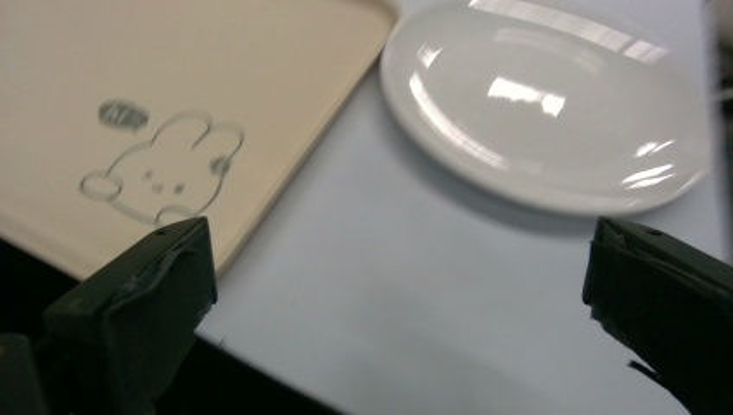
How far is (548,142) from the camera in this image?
9.27 inches

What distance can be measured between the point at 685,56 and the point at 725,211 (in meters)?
0.167

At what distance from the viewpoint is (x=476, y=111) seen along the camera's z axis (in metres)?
0.246

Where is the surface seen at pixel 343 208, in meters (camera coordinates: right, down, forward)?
(-0.012, 0.001, 0.201)

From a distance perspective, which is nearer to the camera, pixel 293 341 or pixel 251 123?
pixel 293 341

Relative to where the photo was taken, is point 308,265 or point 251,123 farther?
point 251,123

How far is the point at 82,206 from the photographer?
185 mm

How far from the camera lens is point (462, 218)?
204mm

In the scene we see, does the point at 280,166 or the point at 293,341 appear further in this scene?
the point at 280,166

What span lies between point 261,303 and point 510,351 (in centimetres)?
11.4

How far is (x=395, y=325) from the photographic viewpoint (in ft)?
0.556

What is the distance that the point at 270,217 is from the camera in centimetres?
19.4

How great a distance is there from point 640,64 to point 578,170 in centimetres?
12.9

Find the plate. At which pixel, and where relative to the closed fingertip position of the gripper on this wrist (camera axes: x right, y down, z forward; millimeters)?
(543, 104), offset (112, -76, 143)

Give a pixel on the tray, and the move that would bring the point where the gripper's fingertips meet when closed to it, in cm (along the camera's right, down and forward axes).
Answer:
[175, 104], offset (-12.5, -6.9, 11.5)

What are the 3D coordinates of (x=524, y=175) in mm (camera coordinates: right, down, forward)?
(92, -18, 218)

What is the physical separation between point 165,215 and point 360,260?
0.099 meters

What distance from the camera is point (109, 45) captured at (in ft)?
0.830

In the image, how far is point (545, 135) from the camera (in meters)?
0.239
